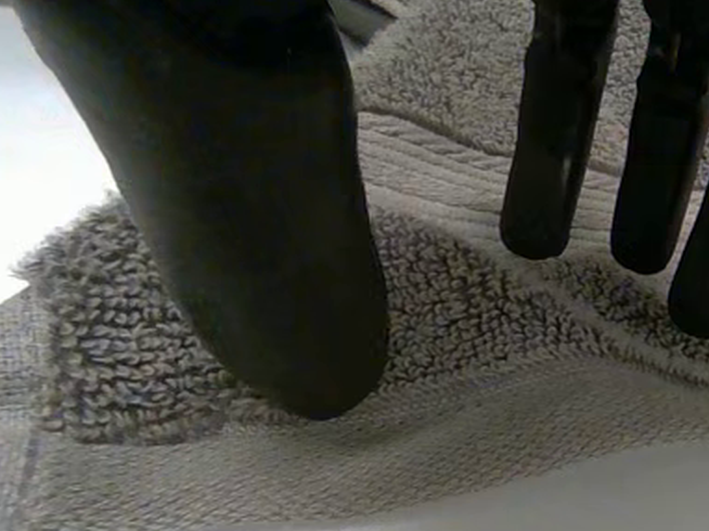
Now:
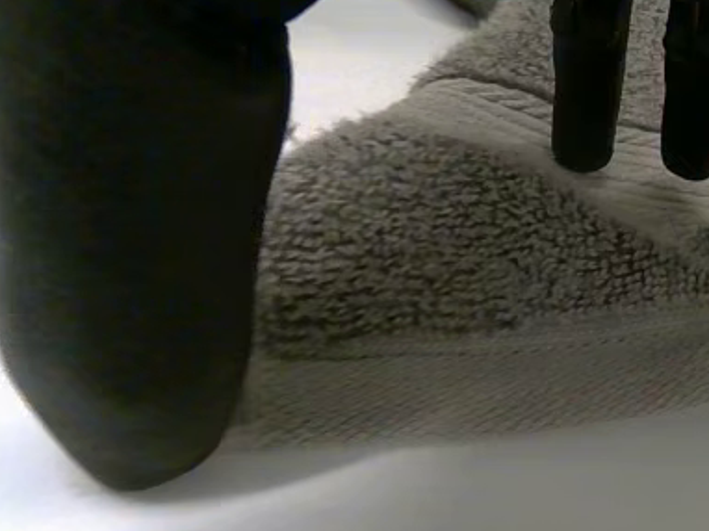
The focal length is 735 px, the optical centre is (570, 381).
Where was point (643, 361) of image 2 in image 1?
[508, 421]
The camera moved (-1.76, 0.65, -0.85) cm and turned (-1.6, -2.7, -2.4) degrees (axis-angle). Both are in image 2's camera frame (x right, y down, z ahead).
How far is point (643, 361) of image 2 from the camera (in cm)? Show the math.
Match in image 1: (508, 421)
Lens distortion: small
With the camera's turn undone = (508, 421) rotated by (1.6, 2.7, 2.4) degrees = (542, 398)
Disparity in x = 542 − 643 = -101 px
Pixels from centre = 542 − 570 = -28 px
Depth = (focal length × move right − pixels from centre × move ahead) / disparity = (735 × (-1.76) − (-28) × (-0.85)) / (-101) = (-1293.6 − 23.8) / (-101) = -1317.4 / (-101) = 13.0 cm
